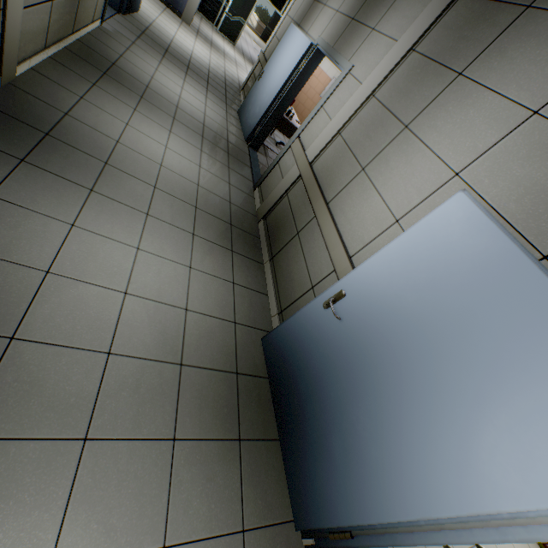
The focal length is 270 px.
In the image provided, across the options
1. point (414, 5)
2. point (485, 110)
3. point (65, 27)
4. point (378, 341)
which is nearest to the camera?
point (378, 341)

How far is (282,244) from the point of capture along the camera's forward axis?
11.3ft

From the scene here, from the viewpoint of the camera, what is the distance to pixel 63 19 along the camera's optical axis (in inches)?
130

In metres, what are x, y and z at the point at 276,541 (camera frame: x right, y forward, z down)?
(0.02, 1.80, 1.76)

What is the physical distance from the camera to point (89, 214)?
2354mm

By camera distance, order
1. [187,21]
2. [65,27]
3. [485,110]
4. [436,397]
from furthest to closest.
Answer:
[187,21]
[65,27]
[485,110]
[436,397]

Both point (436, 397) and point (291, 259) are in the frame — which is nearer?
point (436, 397)

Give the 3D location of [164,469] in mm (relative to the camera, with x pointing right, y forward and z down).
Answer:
(-656, 1647, 1176)

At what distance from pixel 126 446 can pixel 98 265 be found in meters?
1.31

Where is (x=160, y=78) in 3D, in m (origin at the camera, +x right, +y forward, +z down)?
(-2.06, 4.97, -3.55)

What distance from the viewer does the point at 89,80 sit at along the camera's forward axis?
3514 mm

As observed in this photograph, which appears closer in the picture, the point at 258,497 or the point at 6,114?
the point at 258,497

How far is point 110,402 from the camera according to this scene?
5.49ft

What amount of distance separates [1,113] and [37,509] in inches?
119

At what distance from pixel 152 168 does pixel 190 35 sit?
25.3 feet

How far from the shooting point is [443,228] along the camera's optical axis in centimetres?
165

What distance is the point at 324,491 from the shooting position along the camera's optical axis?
70.9 inches

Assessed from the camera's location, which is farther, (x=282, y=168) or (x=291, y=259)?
(x=282, y=168)

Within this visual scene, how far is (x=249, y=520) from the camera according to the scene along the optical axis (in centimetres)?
177

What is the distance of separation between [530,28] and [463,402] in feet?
8.15

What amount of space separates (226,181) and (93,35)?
3109 millimetres

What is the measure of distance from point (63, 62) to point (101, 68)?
59cm

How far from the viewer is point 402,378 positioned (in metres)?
1.61
